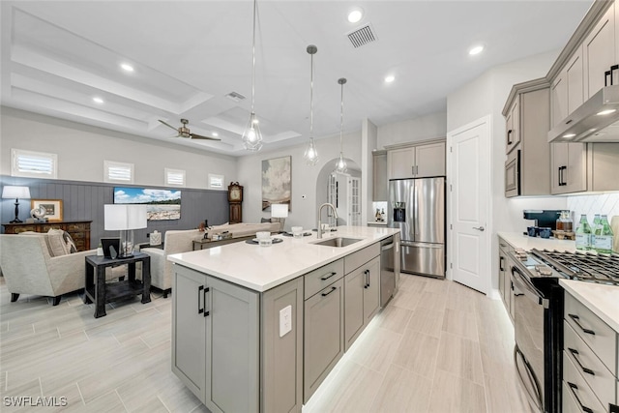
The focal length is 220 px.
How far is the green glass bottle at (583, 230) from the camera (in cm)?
177.1
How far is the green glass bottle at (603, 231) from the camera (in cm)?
161.7
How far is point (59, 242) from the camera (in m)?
2.859
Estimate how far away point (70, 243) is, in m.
3.236
